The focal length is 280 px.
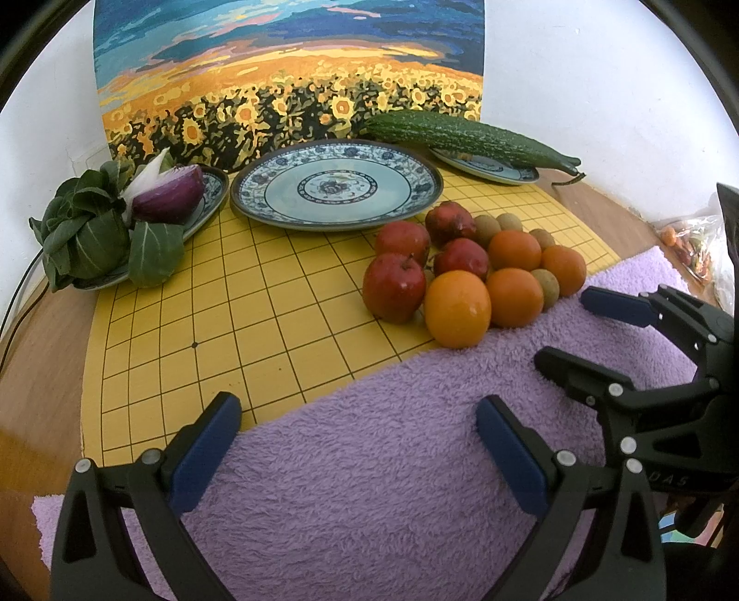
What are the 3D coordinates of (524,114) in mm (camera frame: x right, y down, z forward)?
(267, -318, 303)

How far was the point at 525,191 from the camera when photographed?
25.5 cm

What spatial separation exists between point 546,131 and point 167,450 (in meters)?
0.55

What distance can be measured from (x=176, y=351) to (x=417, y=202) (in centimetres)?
19.2

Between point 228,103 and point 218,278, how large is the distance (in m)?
0.21

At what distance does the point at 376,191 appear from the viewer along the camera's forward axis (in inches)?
8.60

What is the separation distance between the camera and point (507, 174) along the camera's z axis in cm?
27.0

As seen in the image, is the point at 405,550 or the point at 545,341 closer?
the point at 405,550

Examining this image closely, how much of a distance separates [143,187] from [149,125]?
0.454ft

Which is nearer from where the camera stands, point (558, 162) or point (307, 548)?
point (307, 548)

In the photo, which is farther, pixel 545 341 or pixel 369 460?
pixel 545 341

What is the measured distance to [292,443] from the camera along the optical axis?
0.10 m

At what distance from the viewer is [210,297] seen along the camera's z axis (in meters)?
0.15

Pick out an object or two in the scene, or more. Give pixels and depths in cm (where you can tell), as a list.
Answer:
- yellow grid board [231, 300]: 15.1 cm
- halved red onion [168, 194]: 14.9 cm
- empty blue patterned plate [277, 217]
- purple towel [369, 462]: 9.5 cm

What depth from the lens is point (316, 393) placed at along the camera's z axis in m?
0.12

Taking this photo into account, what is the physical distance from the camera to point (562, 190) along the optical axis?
28.7 centimetres

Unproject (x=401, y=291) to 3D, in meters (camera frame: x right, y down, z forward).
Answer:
(0.020, -0.010, 0.125)

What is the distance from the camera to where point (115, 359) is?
12.3cm
